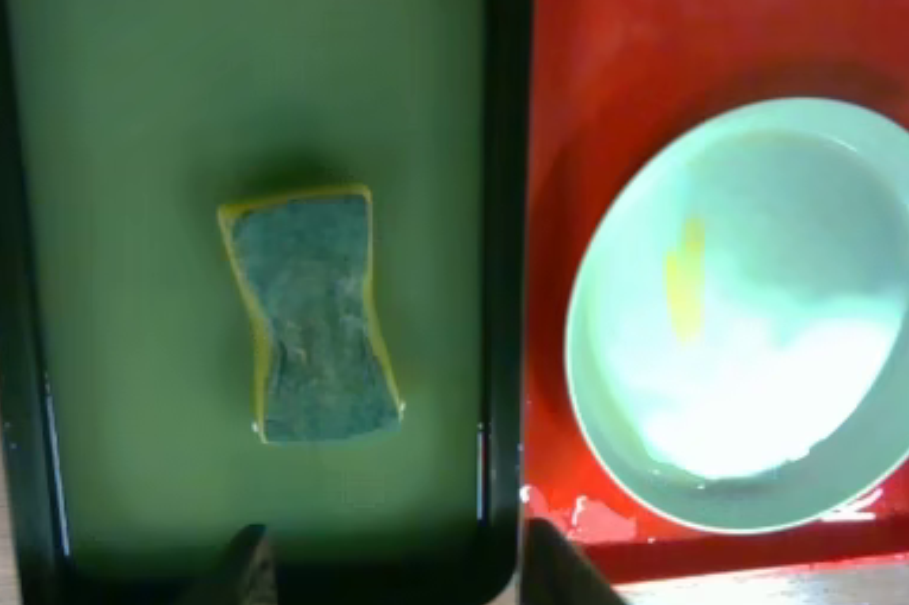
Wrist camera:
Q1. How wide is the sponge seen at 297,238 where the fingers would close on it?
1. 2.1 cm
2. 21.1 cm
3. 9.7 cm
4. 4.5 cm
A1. 4

